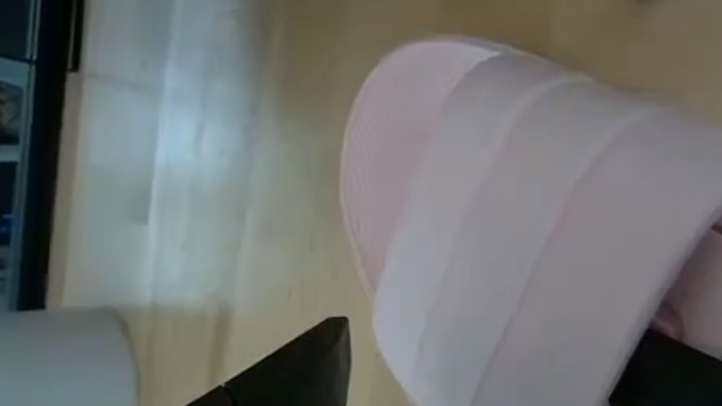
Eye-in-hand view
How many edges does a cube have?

Twelve edges

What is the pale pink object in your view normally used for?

It is worn on the foot for walking around, usually indoors.

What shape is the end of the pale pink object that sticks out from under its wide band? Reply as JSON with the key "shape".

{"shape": "rounded"}

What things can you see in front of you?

I can see a pale pink slipper on a light wood floor, a white rounded object, a dark-framed unit with items in it, and black gripper fingers.

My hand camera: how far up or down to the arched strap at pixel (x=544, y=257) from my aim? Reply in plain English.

Should be 1.9 centimeters up.

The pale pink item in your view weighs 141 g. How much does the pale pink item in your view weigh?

The pale pink item weighs 141 g.

